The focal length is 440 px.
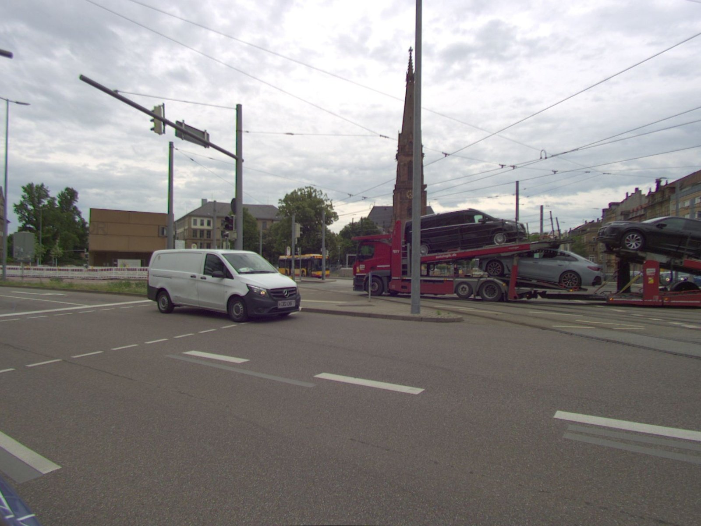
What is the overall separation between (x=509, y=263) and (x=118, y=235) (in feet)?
153

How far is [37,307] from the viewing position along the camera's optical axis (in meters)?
15.1

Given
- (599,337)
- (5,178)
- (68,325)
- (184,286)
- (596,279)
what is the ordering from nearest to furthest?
1. (599,337)
2. (68,325)
3. (184,286)
4. (596,279)
5. (5,178)

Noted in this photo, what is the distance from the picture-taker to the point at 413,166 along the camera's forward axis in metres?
12.0

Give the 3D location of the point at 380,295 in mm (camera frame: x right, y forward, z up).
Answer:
(1417, 20983, -1507)

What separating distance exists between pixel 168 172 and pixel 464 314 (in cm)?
1544

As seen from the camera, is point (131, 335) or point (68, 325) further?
point (68, 325)

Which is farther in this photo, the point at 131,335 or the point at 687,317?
the point at 687,317

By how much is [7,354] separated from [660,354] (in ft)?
35.0

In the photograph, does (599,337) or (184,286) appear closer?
(599,337)

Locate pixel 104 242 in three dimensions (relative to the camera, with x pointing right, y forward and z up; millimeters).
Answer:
(-28399, 49568, 2279)

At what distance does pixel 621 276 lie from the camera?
18.9 metres

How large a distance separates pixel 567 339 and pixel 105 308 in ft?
44.9

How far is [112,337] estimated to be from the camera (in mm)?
8851

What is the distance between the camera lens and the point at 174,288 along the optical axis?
12378 millimetres

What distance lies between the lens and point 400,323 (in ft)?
36.0

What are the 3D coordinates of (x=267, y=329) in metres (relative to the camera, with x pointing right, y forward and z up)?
(-1.92, 10.02, -1.49)

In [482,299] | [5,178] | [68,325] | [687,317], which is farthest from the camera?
[5,178]

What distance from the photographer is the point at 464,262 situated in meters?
19.1

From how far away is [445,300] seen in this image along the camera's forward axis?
1964cm

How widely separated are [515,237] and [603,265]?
3262 millimetres

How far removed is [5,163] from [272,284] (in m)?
27.6

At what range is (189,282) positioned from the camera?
11976mm
